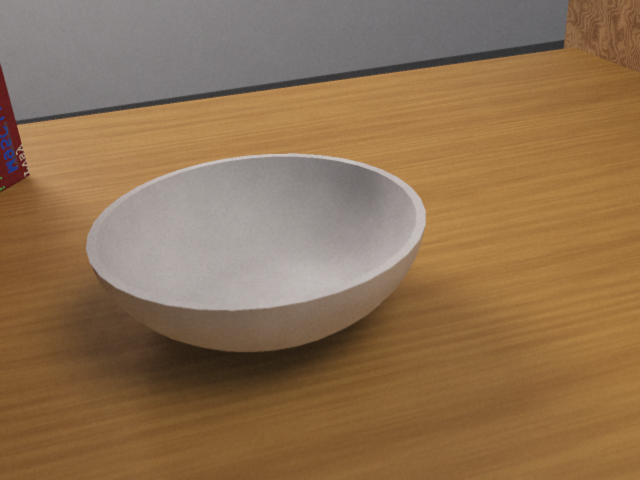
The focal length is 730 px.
range to the bowl near 258,249 (centimetres) = 28.3
point 167,157 depth (centimetres) = 38.7
point 345,201 range from camera (centimetres) = 28.1
point 542,327 depth (from camera) (centimetres) = 23.6
farther one between point 287,259 and point 21,379 = point 287,259
